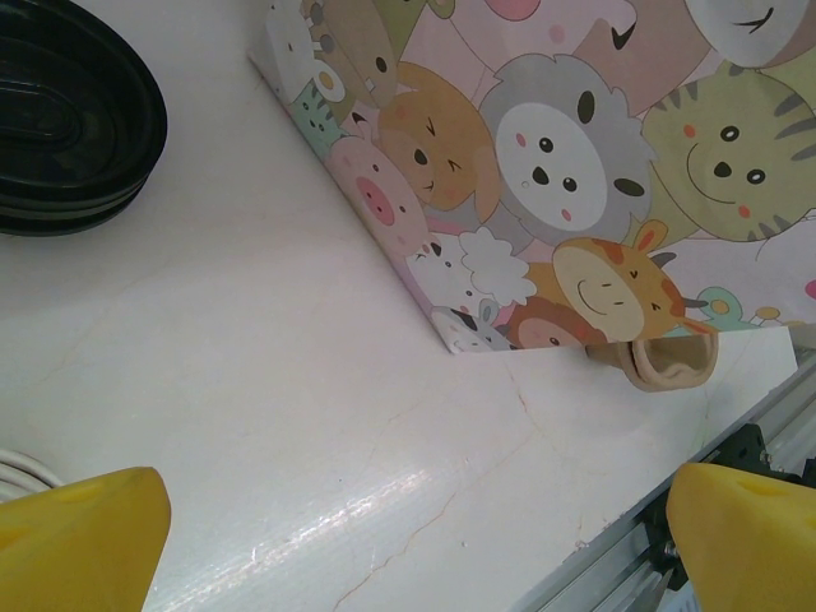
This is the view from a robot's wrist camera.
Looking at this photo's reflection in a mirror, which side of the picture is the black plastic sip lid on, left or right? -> right
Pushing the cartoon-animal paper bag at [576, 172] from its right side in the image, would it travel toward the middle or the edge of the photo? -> the middle
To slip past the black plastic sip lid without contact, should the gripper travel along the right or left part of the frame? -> right
